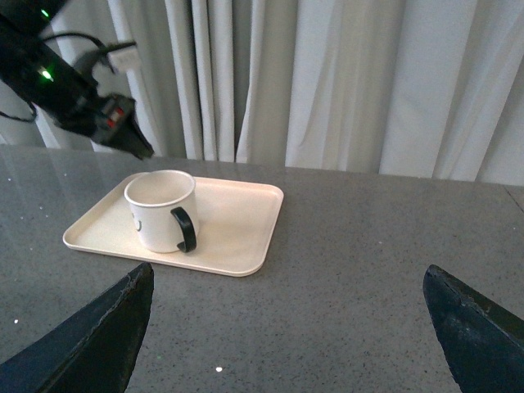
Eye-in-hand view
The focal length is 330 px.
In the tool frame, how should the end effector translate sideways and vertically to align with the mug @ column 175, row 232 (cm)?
12.8 centimetres left, then 19.2 centimetres down.
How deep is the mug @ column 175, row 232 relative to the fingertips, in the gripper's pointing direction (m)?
0.288 metres.
